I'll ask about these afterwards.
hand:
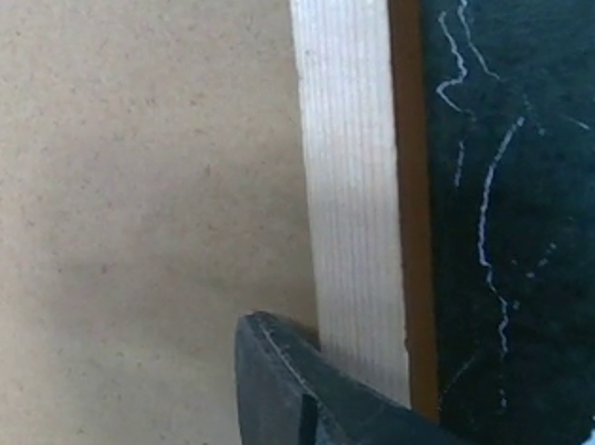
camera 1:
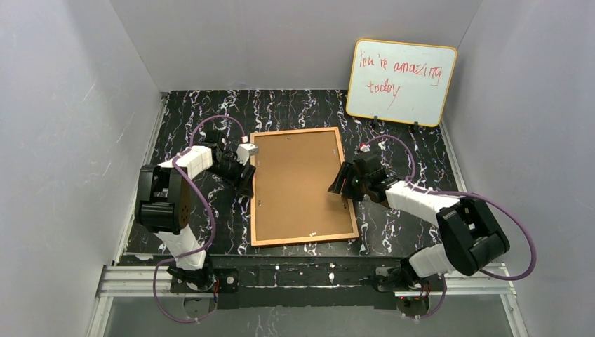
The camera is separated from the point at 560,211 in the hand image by 14.3 centimeters.
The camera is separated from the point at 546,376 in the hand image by 15.2 centimeters.
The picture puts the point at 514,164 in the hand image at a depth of 14.3 centimeters.
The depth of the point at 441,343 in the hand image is 15.7 centimeters.
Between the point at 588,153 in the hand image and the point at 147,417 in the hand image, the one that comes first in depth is the point at 588,153 in the hand image.
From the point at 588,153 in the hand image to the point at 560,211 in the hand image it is 1.0 centimeters.
